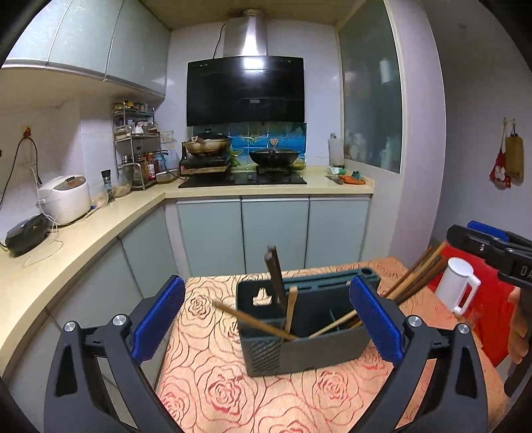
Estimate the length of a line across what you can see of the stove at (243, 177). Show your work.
Actual size ~ 75.2 cm
Endpoints: (186, 179), (300, 176)
Size in pixels = sqrt((300 - 186)**2 + (179 - 176)**2) = 114 px
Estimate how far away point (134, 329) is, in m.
0.061
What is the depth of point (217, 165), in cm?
113.0
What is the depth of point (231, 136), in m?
1.446
